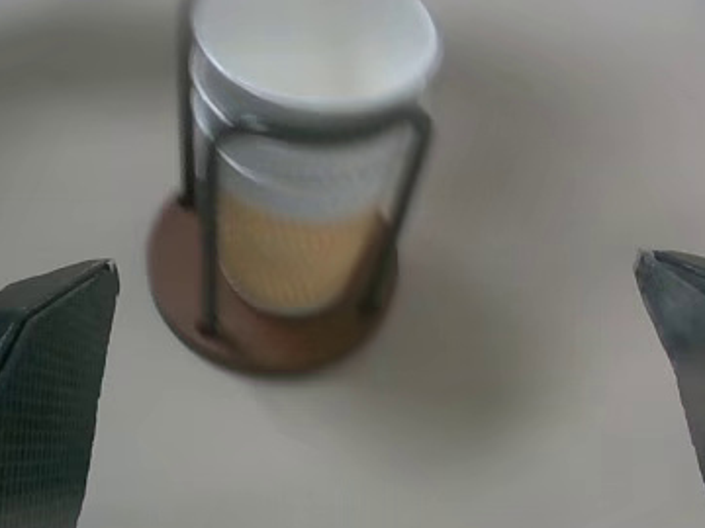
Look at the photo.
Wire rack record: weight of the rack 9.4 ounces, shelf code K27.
1. The spot at pixel (684, 327) — depth? Use centimeters.
approximately 9.3 cm
2. What's the distance to the spot at pixel (255, 364) from the camera position? Use centimeters.
approximately 28.5 cm
3. which of the holder near (261, 323) and the spot at pixel (347, 208) does the camera see from farther away
the holder near (261, 323)
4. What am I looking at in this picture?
A blurry view from above shows white cups, the lowest with a tan band, in a dark wire holder with a round brown base on a pale surface, with dark gripper fingers at both sides.
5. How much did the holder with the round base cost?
I can't tell its price from the photo.
6. Is the spot at pixel (220, 100) further away from the camera than the spot at pixel (251, 397)?
no
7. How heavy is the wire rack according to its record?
9.4 ounces
